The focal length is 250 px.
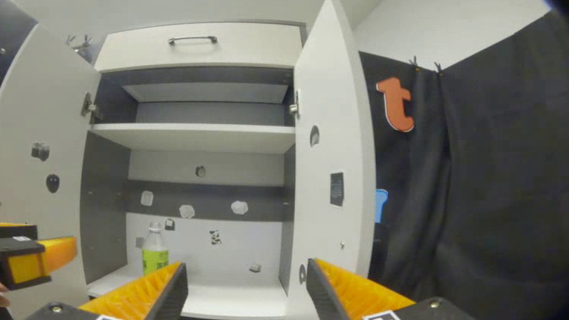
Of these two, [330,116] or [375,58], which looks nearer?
[330,116]

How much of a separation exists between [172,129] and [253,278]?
57.0 cm

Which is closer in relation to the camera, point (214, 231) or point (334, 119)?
point (334, 119)

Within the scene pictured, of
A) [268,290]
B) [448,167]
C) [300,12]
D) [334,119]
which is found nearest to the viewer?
[334,119]

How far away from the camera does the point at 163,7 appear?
1.603 m

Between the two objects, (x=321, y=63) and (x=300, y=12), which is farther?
(x=300, y=12)

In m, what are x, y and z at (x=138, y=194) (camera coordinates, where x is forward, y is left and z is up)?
(0.663, 0.460, -0.124)

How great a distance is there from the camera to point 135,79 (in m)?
0.511

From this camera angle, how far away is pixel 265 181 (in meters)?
0.731

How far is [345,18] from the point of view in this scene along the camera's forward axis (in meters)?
0.261

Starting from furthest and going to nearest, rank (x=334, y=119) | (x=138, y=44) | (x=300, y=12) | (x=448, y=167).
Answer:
(x=300, y=12), (x=448, y=167), (x=138, y=44), (x=334, y=119)

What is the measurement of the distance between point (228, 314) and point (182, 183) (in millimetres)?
455

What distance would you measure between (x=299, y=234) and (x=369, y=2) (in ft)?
7.967

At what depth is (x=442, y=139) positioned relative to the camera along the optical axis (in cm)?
100.8

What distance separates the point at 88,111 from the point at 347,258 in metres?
0.576

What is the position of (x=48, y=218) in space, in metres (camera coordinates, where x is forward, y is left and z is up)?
(0.266, 0.417, -0.121)

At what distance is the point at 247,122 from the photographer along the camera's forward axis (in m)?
0.753

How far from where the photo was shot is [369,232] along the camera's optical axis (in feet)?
0.692

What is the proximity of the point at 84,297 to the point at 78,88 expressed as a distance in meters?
0.548

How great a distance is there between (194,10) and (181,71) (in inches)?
75.58

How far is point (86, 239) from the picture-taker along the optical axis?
40.5 cm

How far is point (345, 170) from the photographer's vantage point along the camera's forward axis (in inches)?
10.13

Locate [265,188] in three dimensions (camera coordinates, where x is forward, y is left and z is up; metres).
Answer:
(0.728, 0.057, -0.099)
